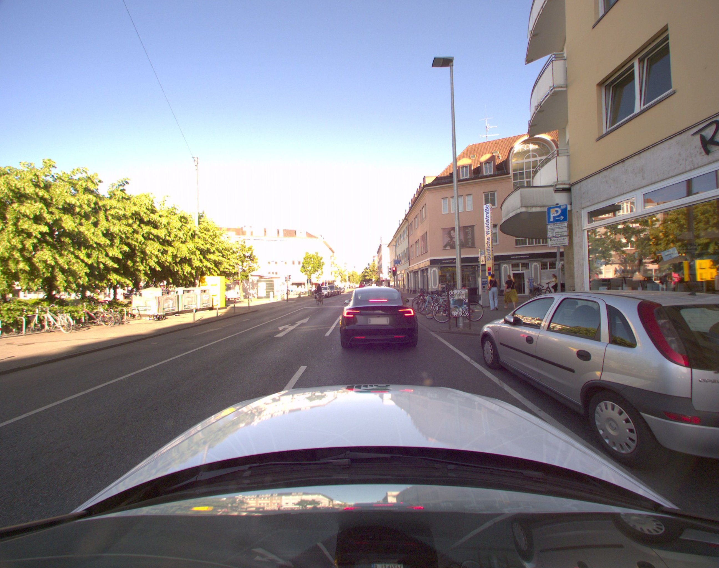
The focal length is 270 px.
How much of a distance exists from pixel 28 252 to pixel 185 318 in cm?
618

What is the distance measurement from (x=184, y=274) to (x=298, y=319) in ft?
36.6

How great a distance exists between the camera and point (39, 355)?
6.92 metres

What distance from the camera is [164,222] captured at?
15.8m

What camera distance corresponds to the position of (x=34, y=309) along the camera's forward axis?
10.4 meters

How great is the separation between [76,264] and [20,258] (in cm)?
155

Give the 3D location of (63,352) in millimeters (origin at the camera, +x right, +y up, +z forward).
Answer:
(-8094, -1863, 7246)

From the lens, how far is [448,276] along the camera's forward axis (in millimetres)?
30929

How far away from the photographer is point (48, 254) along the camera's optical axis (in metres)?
9.79

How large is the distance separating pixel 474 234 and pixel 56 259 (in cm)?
2743

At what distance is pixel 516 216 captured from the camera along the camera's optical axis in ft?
31.0

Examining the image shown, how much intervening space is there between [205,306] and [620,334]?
2033cm

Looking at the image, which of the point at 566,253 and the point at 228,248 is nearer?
the point at 566,253

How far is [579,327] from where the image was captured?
9.70 feet

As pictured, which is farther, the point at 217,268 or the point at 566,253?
the point at 217,268

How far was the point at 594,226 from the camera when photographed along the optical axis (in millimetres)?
7772

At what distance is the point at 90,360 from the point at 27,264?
6.69 m

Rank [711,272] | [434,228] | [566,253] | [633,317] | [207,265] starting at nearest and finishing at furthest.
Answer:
[633,317]
[711,272]
[566,253]
[207,265]
[434,228]

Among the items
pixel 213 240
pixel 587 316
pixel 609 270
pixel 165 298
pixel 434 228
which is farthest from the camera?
pixel 434 228

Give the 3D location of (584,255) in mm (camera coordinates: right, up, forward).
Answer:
(6698, 800, 8180)

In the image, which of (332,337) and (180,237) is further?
(180,237)

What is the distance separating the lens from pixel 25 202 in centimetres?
1011

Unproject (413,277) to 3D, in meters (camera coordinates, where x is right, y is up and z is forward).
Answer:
(6.75, 0.71, 37.30)
